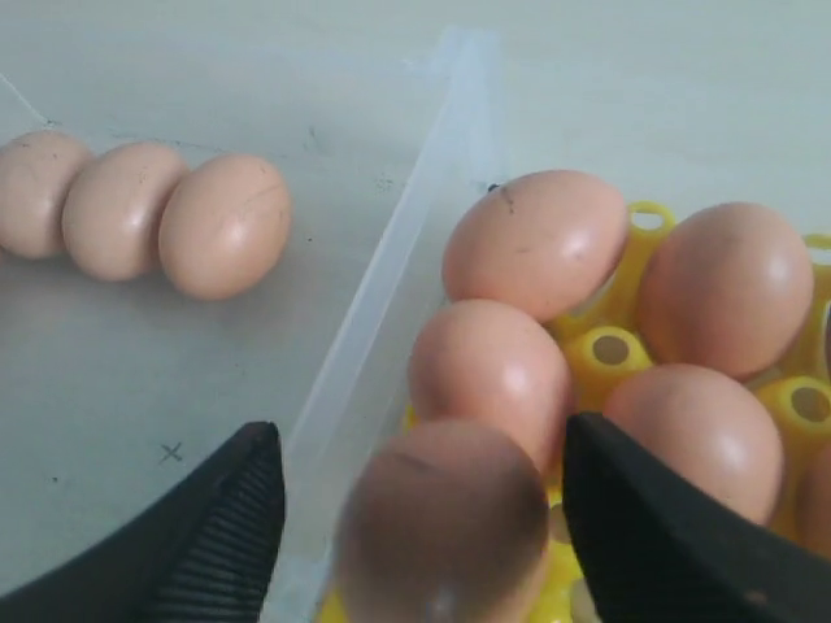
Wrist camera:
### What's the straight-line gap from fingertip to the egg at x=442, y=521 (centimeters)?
1.5 centimeters.

